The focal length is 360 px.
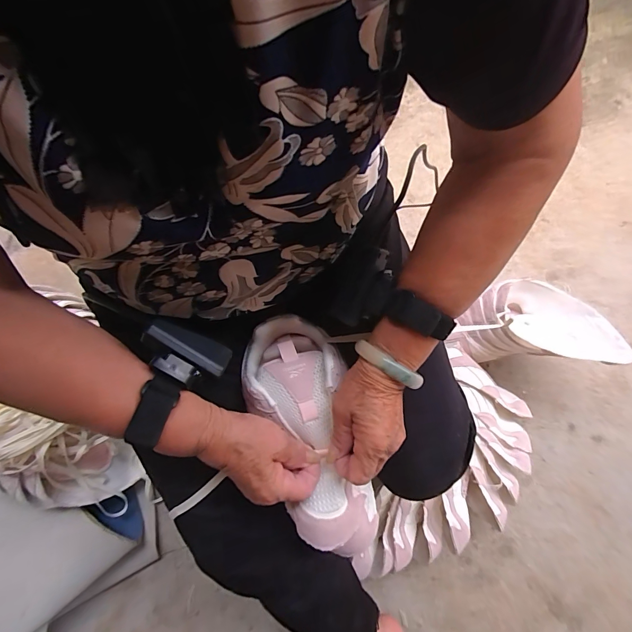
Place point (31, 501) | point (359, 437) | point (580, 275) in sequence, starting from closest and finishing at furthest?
point (359, 437)
point (31, 501)
point (580, 275)

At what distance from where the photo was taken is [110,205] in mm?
201

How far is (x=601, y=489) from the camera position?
0.67 meters

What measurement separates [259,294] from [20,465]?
529 mm

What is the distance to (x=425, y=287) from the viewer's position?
0.28 meters

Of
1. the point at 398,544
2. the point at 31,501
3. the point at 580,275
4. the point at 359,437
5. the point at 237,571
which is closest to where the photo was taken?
the point at 359,437

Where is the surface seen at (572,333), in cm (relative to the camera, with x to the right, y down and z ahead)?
(45.1, 3.1, 62.7)

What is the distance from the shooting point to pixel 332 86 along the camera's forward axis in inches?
7.39

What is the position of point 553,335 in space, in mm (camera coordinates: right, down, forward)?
(430, 35, 645)

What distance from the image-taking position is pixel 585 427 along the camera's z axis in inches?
28.04

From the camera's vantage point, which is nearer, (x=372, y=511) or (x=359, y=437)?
(x=359, y=437)

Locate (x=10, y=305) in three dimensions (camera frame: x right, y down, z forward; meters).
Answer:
(-0.209, -0.007, 0.243)

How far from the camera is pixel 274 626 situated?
23.90 inches

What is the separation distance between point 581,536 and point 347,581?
0.47 metres

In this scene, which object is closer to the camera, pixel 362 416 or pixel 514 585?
pixel 362 416

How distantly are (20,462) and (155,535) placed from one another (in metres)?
0.26

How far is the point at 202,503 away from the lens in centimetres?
34.3

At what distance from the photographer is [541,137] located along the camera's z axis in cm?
22.6

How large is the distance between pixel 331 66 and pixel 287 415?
274mm

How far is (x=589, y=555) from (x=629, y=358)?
14.30 inches

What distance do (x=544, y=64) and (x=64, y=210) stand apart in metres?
0.28

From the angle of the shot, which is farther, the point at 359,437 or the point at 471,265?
the point at 359,437

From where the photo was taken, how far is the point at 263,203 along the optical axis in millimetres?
235
